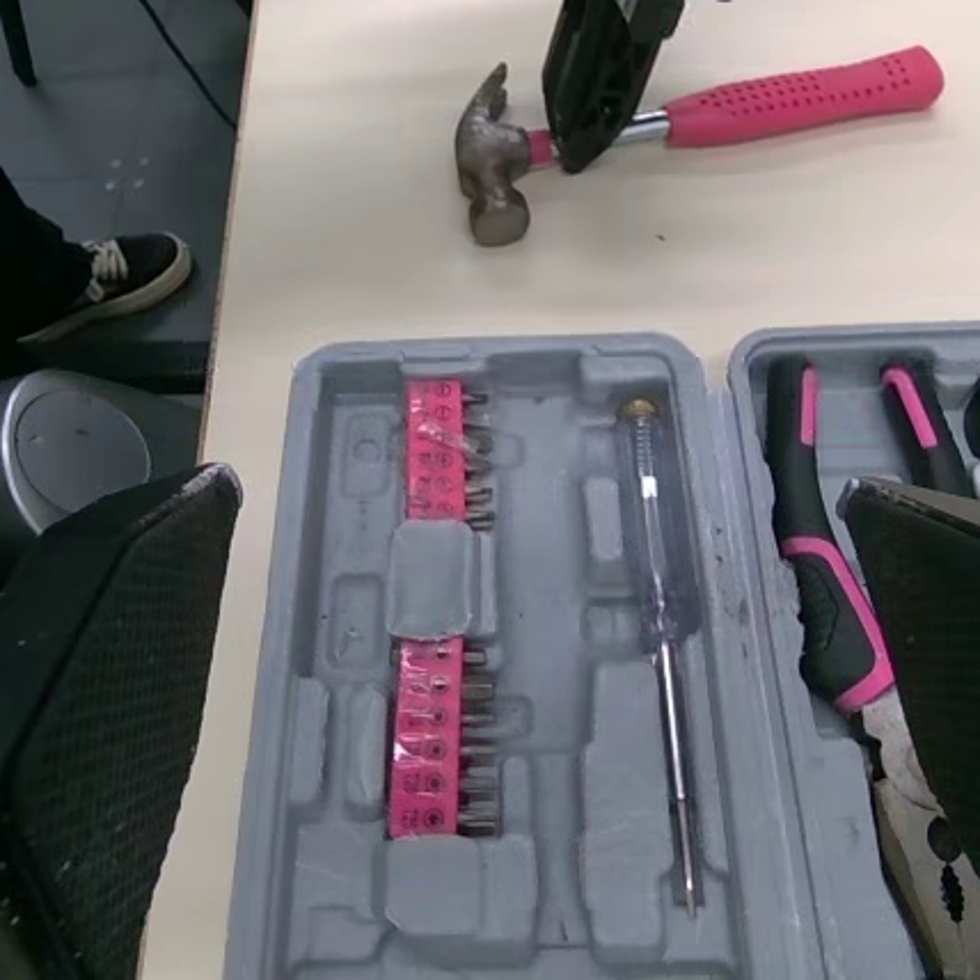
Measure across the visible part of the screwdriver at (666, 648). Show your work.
Physical span: about 13.0 cm
Edges: (642, 398), (693, 913)
Span in the image = sqrt((693 - 642)^2 + (913 - 398)^2) = 518 px
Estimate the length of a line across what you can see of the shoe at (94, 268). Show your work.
Physical span: about 9.4 cm
Edges: (86, 243), (111, 317)
Span in the image = sqrt((111 - 86)^2 + (317 - 243)^2) = 78 px
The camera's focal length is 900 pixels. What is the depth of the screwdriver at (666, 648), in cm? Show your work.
Depth = focal length * physical span / span in the image = 900 * 13.0 / 518 = 22.6 cm
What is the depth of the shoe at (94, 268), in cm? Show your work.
Depth = focal length * physical span / span in the image = 900 * 9.4 / 78 = 108.5 cm
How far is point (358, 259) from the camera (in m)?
0.310
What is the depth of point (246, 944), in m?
0.191
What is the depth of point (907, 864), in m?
0.195
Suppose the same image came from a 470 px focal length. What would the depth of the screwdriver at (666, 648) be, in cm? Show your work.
Depth = focal length * physical span / span in the image = 470 * 13.0 / 518 = 11.8 cm
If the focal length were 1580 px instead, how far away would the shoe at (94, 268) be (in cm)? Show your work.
Depth = focal length * physical span / span in the image = 1580 * 9.4 / 78 = 190.4 cm
